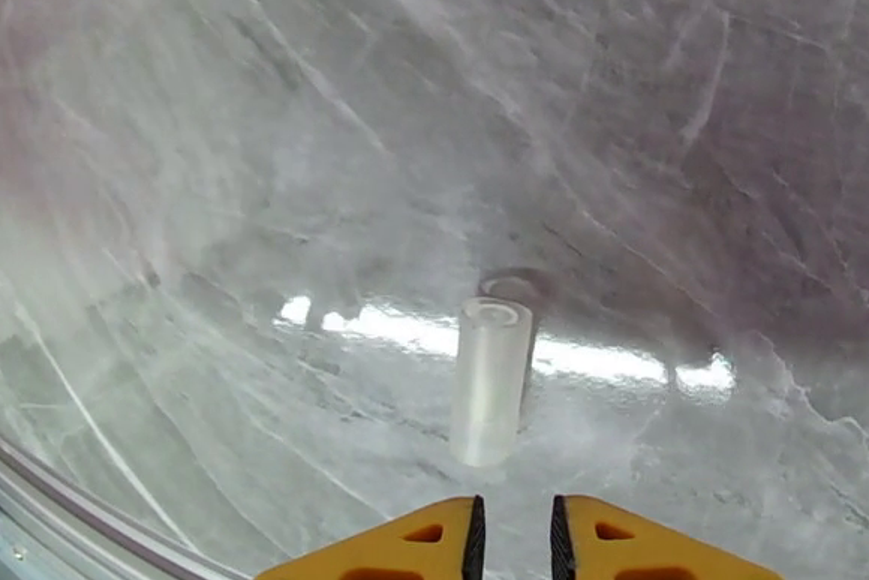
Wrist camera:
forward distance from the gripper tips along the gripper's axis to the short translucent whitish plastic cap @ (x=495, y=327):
5.2 centimetres
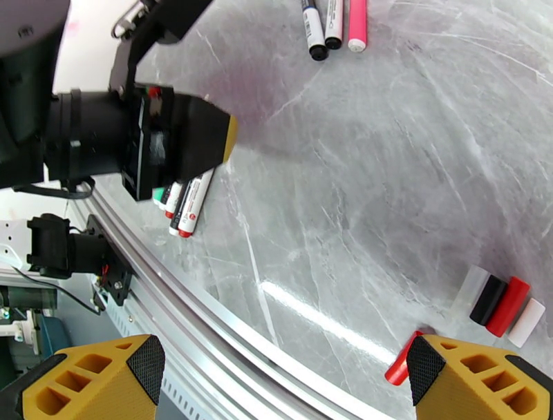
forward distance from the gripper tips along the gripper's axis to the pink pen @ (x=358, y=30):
19.9 centimetres
